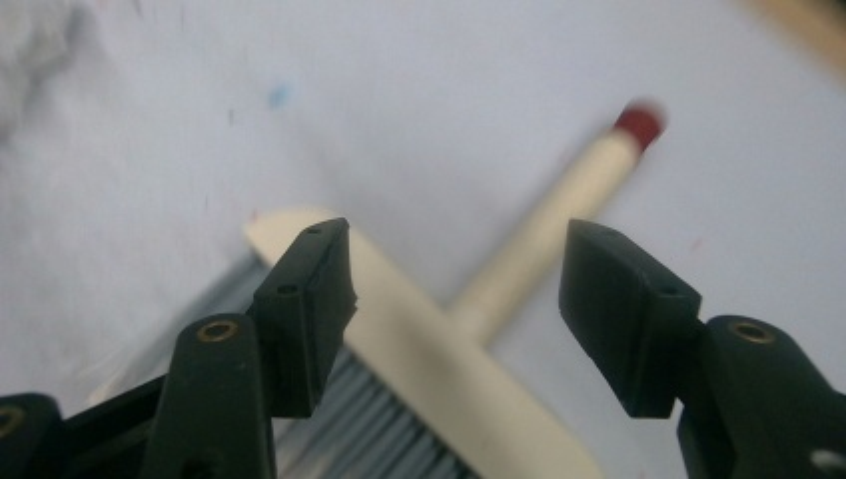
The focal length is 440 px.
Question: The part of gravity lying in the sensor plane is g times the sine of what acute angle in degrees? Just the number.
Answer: 22

